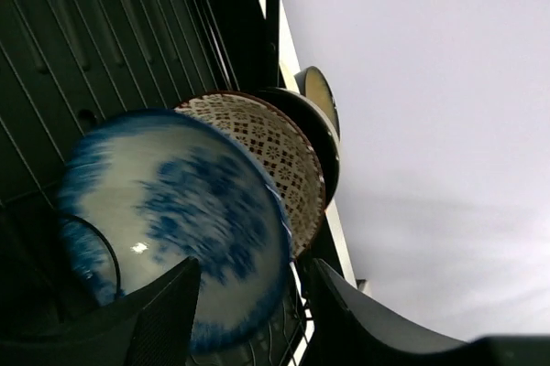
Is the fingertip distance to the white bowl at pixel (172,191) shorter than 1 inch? Nope
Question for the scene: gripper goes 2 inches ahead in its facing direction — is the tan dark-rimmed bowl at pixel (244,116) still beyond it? Yep
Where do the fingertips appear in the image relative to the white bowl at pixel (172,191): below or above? Below
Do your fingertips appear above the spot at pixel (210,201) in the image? Nope
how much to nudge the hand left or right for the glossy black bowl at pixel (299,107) Right by 1.0 inches
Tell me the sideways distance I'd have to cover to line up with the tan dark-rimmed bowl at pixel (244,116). Left by 0.4 inches
